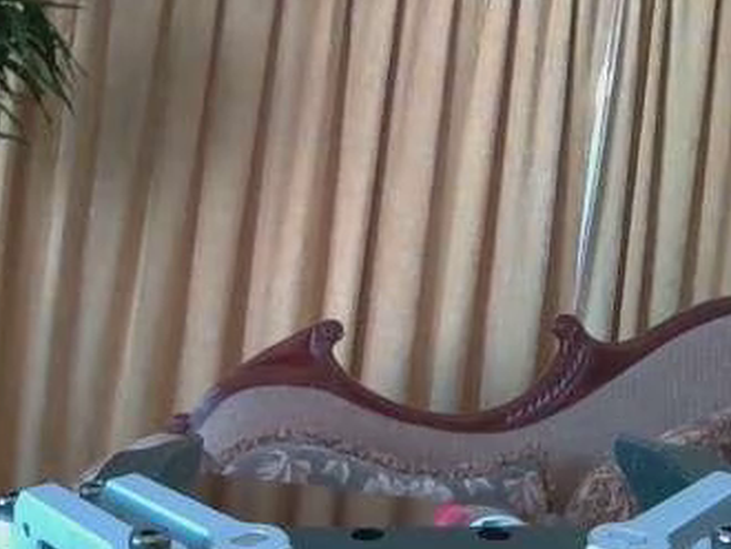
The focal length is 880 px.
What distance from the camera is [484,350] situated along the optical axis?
2578mm

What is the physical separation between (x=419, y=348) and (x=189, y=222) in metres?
0.773

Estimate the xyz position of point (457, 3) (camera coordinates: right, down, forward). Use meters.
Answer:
(0.272, -0.808, 2.569)

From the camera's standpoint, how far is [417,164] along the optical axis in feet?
8.357

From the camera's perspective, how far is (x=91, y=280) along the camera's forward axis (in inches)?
100.69

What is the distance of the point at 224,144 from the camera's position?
8.408 feet

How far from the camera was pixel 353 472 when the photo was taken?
177.8 cm

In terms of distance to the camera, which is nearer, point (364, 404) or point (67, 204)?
point (364, 404)

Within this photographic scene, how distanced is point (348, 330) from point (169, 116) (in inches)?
32.32

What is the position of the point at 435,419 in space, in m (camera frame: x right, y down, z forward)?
(0.160, 0.333, 2.019)

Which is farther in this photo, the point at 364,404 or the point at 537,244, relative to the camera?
the point at 537,244

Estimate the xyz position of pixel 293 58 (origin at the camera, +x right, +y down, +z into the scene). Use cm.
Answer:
(-21.3, -63.9, 256.2)

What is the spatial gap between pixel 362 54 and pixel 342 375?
3.357ft

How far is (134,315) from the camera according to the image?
2.574 metres

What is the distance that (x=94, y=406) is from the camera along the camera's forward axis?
2573mm

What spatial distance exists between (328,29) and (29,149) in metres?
0.947

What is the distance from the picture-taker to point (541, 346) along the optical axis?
99.10 inches

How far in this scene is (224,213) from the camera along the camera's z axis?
256.8 cm

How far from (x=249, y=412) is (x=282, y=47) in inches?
45.32

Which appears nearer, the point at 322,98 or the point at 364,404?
the point at 364,404

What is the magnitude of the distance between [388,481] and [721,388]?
0.793 metres
